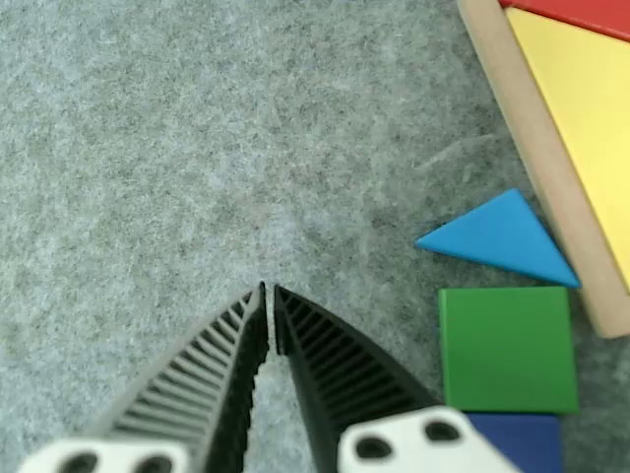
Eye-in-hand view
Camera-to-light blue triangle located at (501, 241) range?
5.3 inches
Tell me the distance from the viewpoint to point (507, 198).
5.3 inches
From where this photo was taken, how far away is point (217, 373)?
3.6 inches
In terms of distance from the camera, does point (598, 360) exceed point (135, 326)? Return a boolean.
False
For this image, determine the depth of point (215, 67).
6.8 inches
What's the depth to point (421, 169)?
5.8 inches
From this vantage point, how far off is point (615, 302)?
5.0 inches
